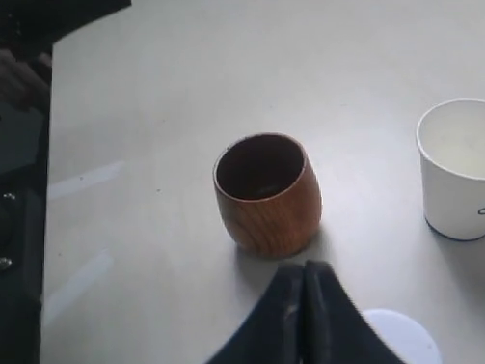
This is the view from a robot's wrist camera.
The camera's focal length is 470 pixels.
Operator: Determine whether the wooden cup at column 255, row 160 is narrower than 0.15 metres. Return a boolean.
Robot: True
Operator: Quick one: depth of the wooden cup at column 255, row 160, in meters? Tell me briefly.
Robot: The camera is 0.363 metres from the wooden cup at column 255, row 160.
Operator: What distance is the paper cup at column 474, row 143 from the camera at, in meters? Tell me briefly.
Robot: About 0.355 metres from the camera.
